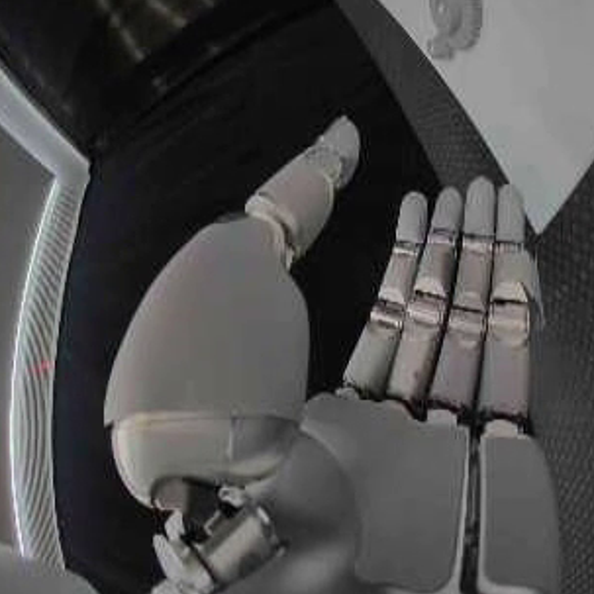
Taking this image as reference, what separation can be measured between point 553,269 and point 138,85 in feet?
7.109

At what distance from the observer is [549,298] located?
0.162 meters

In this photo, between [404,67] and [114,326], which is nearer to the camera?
[404,67]

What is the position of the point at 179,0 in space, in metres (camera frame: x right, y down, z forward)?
(-0.734, -1.303, 1.045)

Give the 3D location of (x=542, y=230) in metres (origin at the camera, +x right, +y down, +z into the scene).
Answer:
(0.190, -0.034, 0.148)

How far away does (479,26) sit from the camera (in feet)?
0.402

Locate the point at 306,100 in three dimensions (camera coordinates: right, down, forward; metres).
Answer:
(0.031, -0.682, 1.024)

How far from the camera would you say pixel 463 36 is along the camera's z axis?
137mm

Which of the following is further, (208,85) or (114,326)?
(208,85)

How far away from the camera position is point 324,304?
28.16 inches

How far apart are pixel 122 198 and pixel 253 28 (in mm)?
1130

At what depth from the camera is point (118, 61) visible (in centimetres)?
124.4

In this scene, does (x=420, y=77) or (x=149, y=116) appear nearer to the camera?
(x=420, y=77)

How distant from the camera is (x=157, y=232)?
43.12 inches

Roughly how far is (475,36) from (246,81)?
1.404 meters

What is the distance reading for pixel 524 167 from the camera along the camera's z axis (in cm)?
14.4

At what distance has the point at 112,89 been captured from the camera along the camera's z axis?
4.529 feet

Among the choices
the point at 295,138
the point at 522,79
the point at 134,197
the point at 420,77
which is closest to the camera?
the point at 522,79

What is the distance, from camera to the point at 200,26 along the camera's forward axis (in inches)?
47.31

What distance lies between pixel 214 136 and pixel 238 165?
270mm

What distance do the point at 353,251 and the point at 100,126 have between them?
2.089 meters

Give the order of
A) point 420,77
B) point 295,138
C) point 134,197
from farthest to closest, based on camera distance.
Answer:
1. point 134,197
2. point 295,138
3. point 420,77

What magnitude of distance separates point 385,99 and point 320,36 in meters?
0.608
